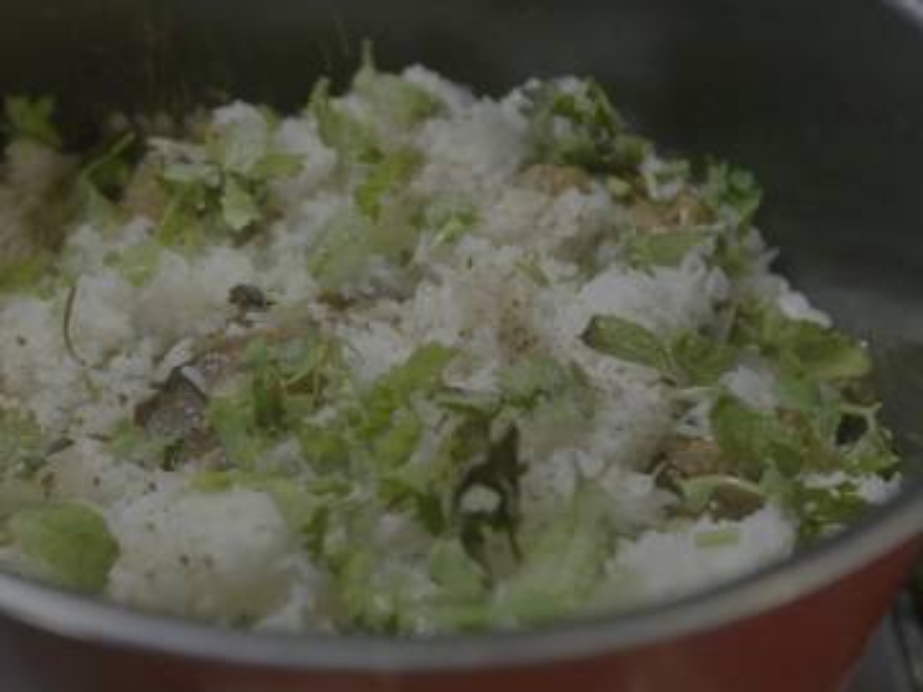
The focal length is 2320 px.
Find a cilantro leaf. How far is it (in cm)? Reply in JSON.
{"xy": [660, 352], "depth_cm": 48.9}
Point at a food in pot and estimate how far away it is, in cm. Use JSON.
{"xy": [352, 370], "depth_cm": 48.5}
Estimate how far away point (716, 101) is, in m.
0.543
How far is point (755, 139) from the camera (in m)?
0.538
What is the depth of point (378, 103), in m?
0.557
